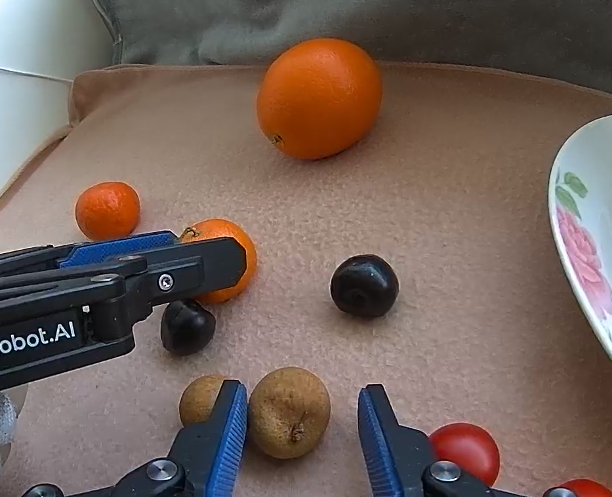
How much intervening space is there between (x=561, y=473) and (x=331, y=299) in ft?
0.35

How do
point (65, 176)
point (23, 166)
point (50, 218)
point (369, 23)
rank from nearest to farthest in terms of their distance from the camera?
point (369, 23) < point (50, 218) < point (65, 176) < point (23, 166)

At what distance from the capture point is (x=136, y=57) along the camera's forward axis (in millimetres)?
369

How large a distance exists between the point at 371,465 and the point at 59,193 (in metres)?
0.32

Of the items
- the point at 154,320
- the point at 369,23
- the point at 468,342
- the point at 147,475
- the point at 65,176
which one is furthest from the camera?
the point at 65,176

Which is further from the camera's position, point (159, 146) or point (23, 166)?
point (23, 166)

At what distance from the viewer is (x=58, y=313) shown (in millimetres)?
75

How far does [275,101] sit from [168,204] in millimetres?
89

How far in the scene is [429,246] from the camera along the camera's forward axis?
0.539 feet

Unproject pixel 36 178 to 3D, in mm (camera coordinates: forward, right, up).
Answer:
(331, -264, 77)

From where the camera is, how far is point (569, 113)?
0.19 m

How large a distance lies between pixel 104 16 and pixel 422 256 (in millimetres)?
424

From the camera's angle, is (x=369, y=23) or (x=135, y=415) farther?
(x=369, y=23)

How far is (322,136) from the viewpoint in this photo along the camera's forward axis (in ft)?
0.66

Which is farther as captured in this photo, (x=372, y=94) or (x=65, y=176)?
(x=65, y=176)

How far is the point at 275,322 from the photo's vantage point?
0.522 feet

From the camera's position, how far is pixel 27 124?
33.9cm

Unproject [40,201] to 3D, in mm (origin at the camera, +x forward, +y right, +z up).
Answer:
(295, -229, 47)

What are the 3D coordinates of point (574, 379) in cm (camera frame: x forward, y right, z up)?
(11.1, 9.3, -4.2)

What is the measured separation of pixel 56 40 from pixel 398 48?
1.159 feet

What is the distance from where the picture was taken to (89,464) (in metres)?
0.13

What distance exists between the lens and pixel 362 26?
0.23 meters

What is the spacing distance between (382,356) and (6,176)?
410mm
